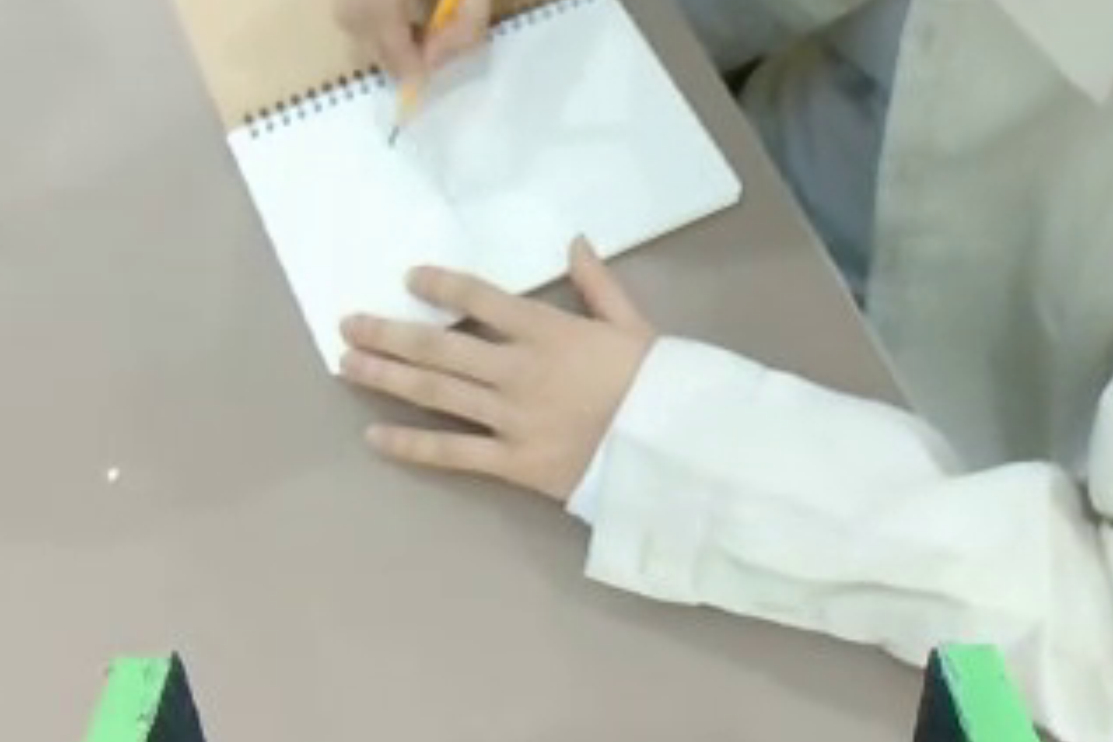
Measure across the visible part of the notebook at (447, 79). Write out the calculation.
Actual size ≈ 21.1 cm
Endpoints: (236, 164), (626, 8)
Apparent size = sqrt((626 - 236)^2 + (164 - 8)^2) = 420 px
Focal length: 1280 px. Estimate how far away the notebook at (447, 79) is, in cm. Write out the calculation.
Distance from the camera = focal length * actual size / apparent size = 1280 * 21.1 / 420 = 64.3 cm
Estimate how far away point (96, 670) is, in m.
0.487
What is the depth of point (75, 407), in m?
0.530
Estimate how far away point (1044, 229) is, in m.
0.579
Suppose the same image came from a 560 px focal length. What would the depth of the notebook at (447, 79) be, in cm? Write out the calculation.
Distance from the camera = focal length * actual size / apparent size = 560 * 21.1 / 420 = 28.1 cm
